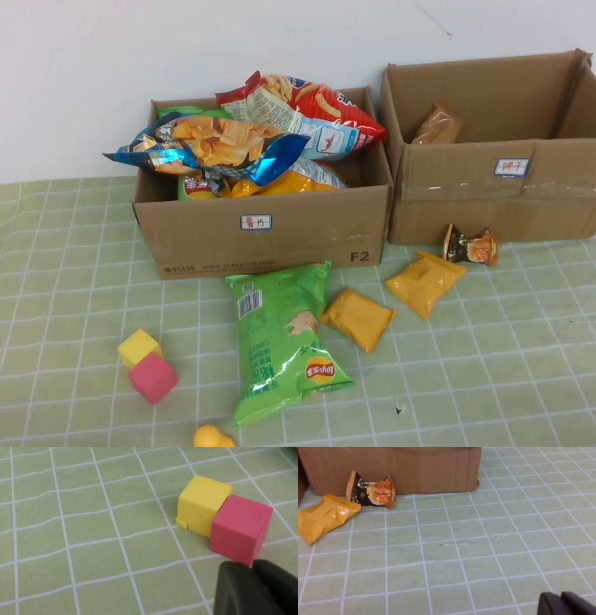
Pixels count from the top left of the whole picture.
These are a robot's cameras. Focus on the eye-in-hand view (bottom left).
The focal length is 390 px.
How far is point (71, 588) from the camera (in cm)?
32.6
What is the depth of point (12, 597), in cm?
32.8
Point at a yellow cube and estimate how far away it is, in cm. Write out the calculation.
Location: (203, 503)
Edge pixels: (188, 528), (212, 480)
Size in the image = sqrt((212 - 188)^2 + (528 - 480)^2) = 54 px
True size ≈ 4.9 cm
Depth = focal length * true size / size in the image = 390 * 4.9 / 54 = 35.4 cm
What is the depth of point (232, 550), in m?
0.323
